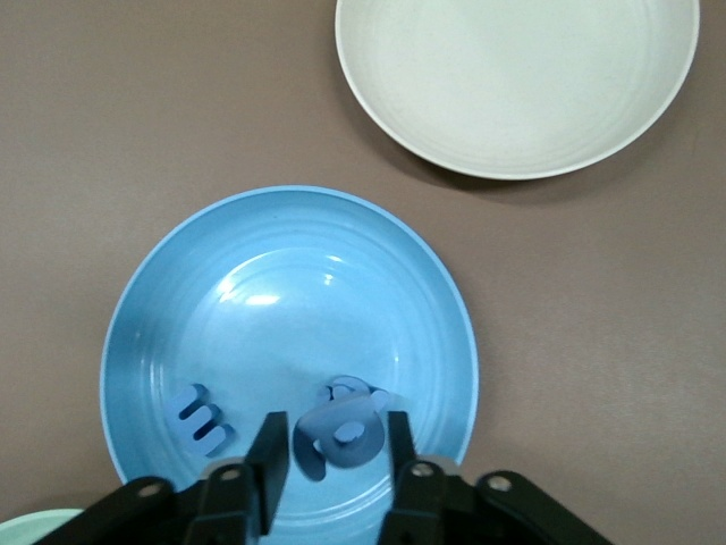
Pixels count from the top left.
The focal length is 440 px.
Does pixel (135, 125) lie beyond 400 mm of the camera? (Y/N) N
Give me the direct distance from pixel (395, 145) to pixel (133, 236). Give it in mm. 173 mm
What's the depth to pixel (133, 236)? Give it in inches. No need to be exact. 11 in
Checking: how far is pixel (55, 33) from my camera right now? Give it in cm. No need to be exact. 31 cm
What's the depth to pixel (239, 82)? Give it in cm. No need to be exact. 29 cm
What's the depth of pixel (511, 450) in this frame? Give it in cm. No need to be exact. 23 cm
